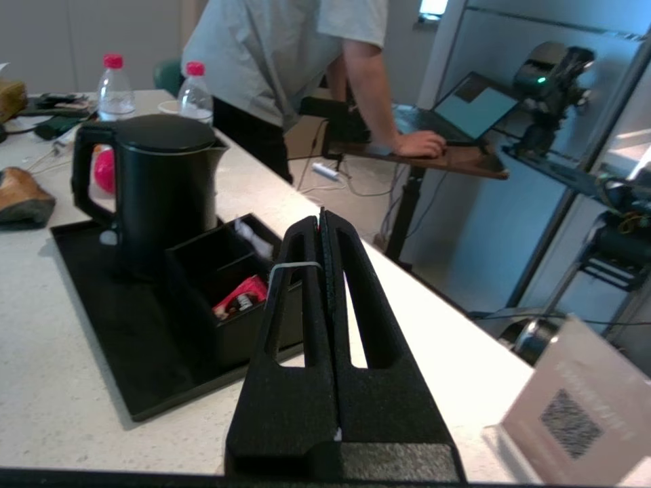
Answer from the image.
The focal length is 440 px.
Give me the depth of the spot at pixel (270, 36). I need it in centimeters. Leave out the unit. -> 110.9
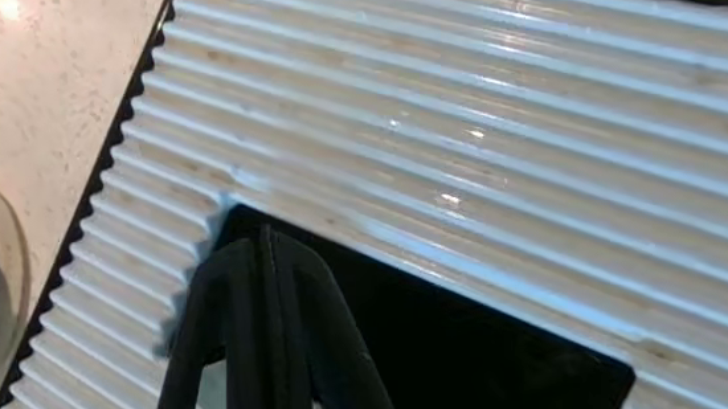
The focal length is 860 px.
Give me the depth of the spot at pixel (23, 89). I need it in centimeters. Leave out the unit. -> 39.0
